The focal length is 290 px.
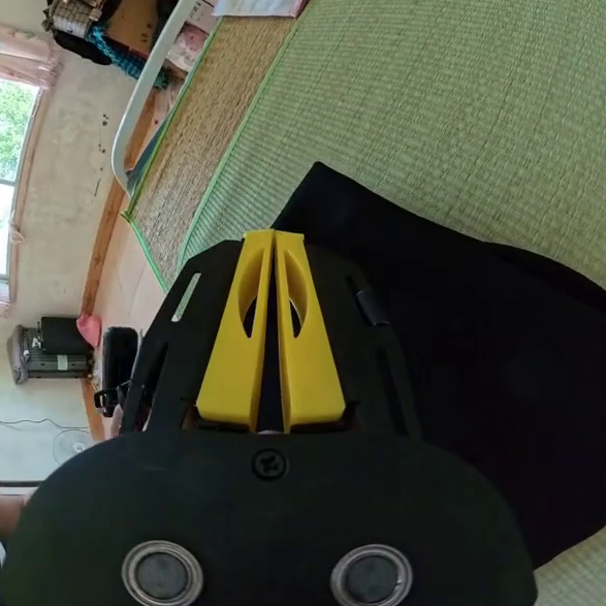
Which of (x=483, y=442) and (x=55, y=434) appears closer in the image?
(x=483, y=442)

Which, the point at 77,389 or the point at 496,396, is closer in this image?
the point at 496,396

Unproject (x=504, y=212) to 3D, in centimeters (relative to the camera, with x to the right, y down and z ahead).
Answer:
(18.2, -7.0, 21.6)

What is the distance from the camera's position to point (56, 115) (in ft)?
6.06

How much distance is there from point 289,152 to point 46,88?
10.835ft

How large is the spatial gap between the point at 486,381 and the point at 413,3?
0.44 m

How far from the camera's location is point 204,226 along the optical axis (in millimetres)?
475

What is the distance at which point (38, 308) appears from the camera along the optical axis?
121.97 inches

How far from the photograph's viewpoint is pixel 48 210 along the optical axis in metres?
2.45

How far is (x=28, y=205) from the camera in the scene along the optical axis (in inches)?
88.54

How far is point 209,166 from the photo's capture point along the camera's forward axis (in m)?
0.48

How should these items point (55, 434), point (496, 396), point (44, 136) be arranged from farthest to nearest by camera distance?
point (55, 434)
point (44, 136)
point (496, 396)

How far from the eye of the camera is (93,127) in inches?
87.15

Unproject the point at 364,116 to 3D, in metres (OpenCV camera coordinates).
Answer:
(0.080, -0.217, 0.293)

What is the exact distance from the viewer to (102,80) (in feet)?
6.25

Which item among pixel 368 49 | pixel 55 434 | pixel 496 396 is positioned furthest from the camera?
pixel 55 434

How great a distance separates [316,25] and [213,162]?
1.020ft

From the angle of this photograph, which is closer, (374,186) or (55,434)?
(374,186)

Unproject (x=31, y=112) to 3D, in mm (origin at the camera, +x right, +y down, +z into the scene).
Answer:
(-2820, -1822, 1668)

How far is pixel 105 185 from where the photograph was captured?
2768 mm

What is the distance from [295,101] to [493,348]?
39.6 centimetres

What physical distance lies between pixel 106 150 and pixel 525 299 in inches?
145.66

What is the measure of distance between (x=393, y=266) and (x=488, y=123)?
0.17 m
